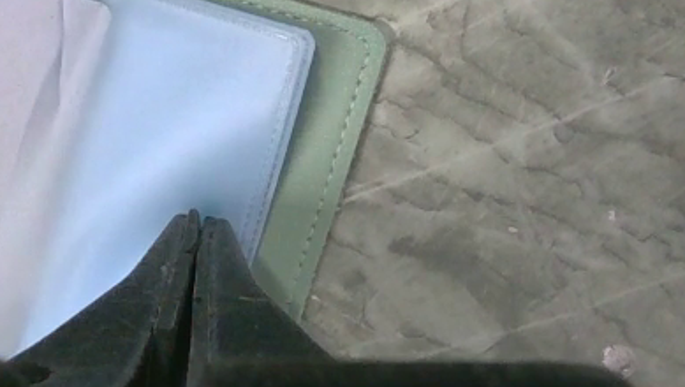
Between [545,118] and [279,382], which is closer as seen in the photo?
[279,382]

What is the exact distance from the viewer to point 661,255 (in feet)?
0.49

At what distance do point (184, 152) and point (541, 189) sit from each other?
69 mm

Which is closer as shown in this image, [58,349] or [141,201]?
[58,349]

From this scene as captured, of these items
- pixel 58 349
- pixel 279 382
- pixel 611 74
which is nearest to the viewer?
pixel 279 382

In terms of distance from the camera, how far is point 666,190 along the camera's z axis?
0.483ft

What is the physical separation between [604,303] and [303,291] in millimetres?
57

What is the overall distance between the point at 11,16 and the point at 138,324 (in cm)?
8.5

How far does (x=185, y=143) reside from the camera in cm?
15.1

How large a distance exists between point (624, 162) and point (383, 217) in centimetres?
4.5

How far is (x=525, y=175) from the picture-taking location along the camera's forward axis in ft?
0.49

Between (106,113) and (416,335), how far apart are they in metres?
0.08

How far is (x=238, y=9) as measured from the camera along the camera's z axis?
5.82 inches

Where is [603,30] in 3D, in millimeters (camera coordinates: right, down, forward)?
(46, -29, 142)

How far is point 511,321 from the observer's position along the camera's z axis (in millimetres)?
156

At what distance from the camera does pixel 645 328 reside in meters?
0.15

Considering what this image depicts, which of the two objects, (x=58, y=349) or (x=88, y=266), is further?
(x=88, y=266)

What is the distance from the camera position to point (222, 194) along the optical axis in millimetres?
153

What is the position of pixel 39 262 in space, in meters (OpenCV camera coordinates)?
(-0.065, 0.015, 0.159)

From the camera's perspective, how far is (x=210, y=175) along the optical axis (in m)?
0.15

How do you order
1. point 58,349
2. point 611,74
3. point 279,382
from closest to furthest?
point 279,382, point 58,349, point 611,74

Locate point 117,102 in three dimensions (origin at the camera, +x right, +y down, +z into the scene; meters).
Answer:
(-0.046, -0.018, 0.150)

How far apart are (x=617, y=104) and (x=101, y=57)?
98 mm
